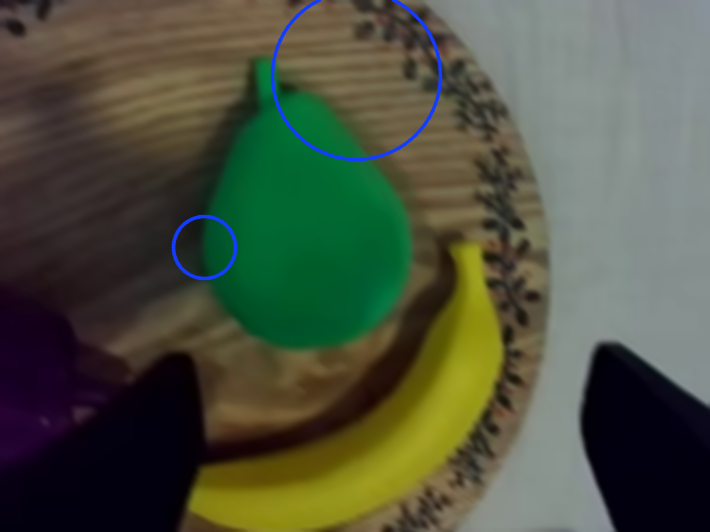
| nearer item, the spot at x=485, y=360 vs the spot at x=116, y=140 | the spot at x=116, y=140 |
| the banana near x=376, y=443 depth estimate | 26.0 centimetres |
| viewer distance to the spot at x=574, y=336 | 32.8 centimetres |
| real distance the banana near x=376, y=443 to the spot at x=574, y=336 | 12.9 centimetres |
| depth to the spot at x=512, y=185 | 28.1 centimetres |
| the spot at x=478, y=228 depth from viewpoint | 28.2 centimetres |
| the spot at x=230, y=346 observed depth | 26.4 centimetres |
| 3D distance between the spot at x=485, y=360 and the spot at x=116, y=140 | 16.9 centimetres |
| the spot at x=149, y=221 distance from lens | 24.1 centimetres |
